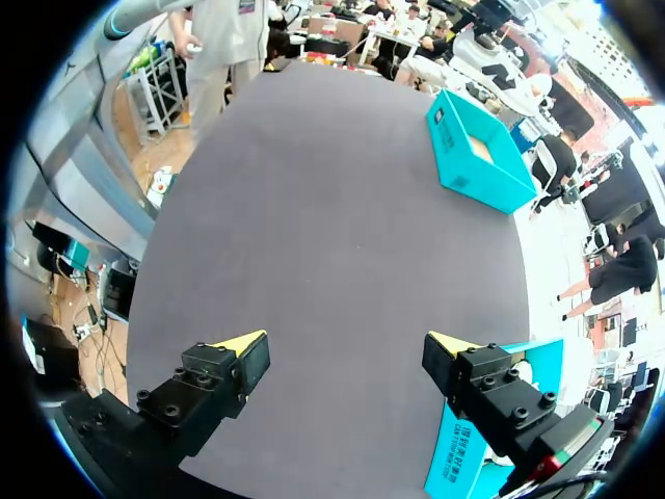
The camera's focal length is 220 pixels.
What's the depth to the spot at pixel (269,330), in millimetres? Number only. 324
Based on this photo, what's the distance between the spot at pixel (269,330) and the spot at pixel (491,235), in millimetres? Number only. 591
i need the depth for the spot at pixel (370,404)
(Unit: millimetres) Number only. 315
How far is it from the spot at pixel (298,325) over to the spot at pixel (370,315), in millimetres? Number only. 124
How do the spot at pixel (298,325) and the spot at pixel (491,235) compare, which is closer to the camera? spot at pixel (298,325)
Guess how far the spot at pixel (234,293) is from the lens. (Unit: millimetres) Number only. 329
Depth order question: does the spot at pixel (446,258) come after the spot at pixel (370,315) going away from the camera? yes
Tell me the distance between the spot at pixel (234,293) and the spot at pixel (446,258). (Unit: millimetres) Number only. 428
